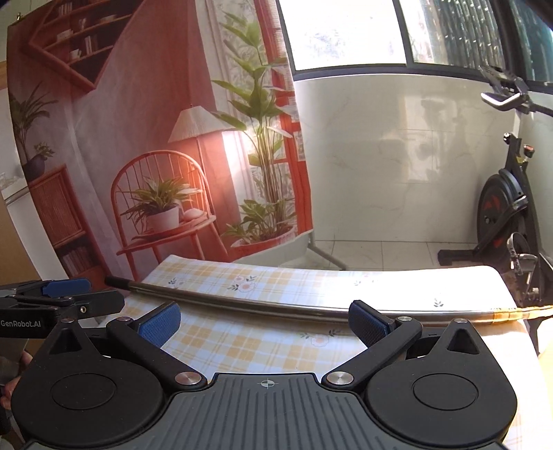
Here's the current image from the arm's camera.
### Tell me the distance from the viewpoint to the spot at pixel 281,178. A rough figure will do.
It's 1.18 m away.

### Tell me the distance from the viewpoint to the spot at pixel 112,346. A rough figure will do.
It's 0.07 m away.

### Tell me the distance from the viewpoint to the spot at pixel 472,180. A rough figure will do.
It's 1.07 m away.

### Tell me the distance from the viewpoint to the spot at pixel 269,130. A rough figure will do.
It's 1.07 m away.

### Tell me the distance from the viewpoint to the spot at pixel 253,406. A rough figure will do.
It's 0.05 m away.

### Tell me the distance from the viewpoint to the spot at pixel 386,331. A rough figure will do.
It's 0.09 m away.

